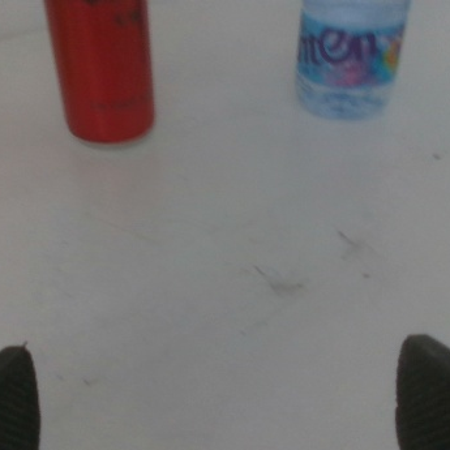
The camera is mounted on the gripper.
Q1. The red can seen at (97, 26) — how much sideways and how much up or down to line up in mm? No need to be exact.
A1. left: 55, then up: 57

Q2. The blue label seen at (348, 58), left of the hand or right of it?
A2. right

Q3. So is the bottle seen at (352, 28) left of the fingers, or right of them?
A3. right

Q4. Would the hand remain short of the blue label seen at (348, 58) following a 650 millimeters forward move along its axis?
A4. No.

